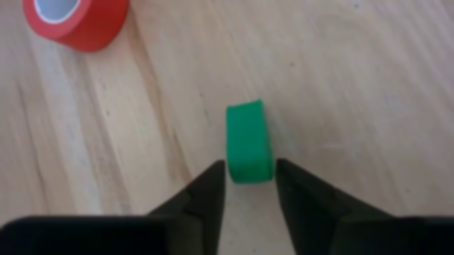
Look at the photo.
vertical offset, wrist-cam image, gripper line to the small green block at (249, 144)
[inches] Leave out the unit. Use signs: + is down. -0.6
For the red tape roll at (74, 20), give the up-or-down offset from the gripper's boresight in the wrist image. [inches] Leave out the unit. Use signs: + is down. -2.7
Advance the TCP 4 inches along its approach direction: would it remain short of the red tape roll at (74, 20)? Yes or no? No.
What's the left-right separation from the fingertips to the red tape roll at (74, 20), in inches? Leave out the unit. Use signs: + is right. -3.9
